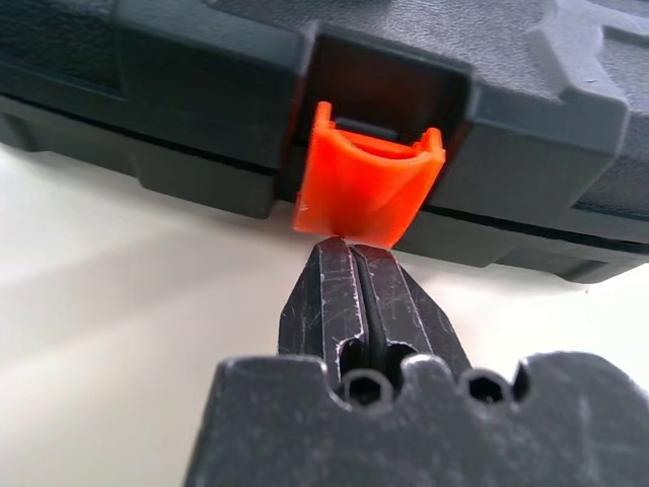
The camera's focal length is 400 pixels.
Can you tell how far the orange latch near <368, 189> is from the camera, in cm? Somewhere near 8.1 centimetres.
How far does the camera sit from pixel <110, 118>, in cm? 9.0 centimetres from the camera.
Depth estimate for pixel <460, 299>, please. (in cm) Close to 12.7 centimetres.
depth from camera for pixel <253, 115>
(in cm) Around 8.3 centimetres.
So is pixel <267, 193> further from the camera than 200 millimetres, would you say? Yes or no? No.
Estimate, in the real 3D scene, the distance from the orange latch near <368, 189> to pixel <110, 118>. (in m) They're about 0.061 metres apart.
